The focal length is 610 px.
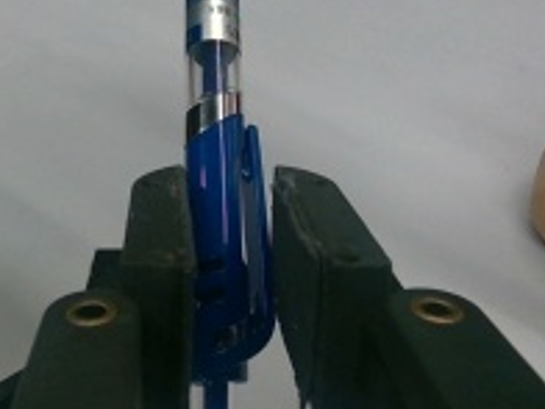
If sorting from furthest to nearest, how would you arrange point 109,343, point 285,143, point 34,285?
point 285,143
point 34,285
point 109,343

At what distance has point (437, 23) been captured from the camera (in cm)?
33.5

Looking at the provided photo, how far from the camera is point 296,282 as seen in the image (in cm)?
8.1

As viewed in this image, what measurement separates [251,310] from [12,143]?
206mm

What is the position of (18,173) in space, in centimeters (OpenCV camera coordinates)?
(-10.7, -1.3, 24.1)

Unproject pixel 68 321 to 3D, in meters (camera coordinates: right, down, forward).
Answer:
(-0.023, 0.013, 0.065)

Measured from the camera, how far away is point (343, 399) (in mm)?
78

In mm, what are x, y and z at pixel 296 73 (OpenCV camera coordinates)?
(11, -64, 299)

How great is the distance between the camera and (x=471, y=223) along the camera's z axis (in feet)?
0.780

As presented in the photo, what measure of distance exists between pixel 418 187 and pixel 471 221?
0.076 ft

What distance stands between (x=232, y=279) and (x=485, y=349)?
0.112ft

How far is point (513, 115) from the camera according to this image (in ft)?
0.927

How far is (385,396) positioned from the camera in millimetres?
73

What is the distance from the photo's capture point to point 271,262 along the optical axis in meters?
0.092

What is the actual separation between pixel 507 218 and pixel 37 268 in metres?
0.174

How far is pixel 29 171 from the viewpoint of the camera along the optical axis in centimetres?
24.4

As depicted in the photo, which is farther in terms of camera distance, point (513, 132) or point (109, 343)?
point (513, 132)

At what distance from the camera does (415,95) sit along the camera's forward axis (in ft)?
0.950

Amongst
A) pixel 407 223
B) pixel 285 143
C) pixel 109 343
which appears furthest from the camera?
pixel 285 143

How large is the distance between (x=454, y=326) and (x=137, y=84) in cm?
24.4

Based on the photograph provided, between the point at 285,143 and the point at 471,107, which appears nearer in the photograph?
the point at 285,143

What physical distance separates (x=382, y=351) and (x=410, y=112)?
222 mm
